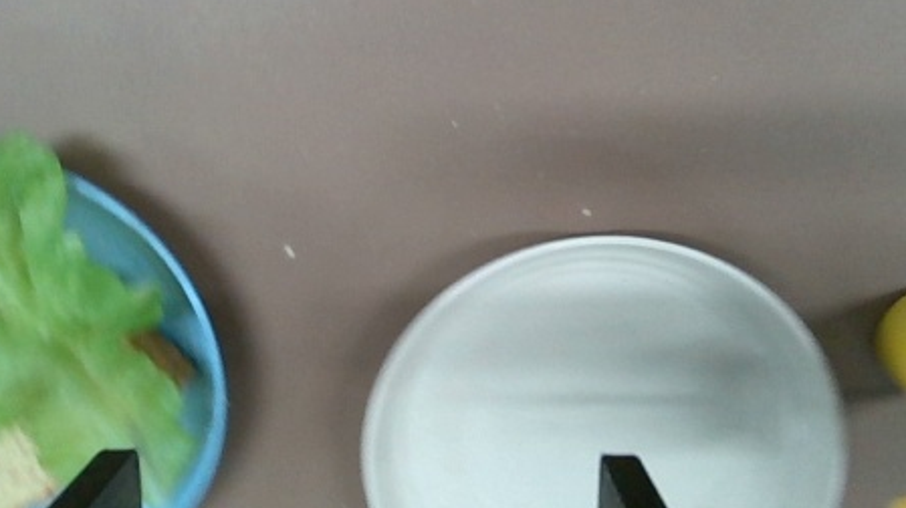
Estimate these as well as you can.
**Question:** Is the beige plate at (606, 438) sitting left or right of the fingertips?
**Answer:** From the hand's current position, the beige plate at (606, 438) is to the right.

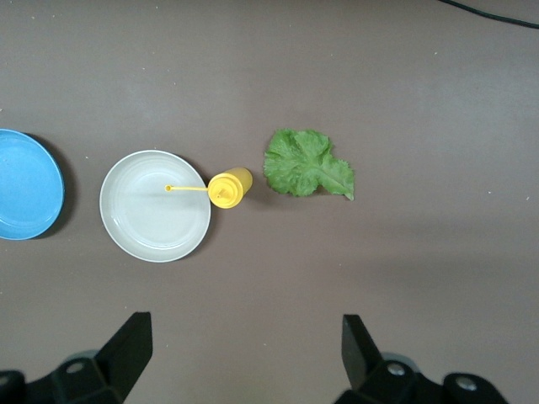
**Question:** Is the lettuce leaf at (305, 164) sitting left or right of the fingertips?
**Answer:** From the hand's current position, the lettuce leaf at (305, 164) is to the right.

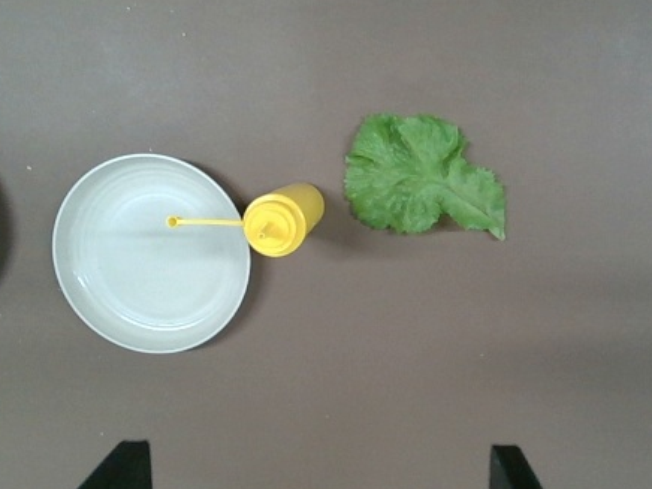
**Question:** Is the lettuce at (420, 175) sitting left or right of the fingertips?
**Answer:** From the hand's current position, the lettuce at (420, 175) is to the right.

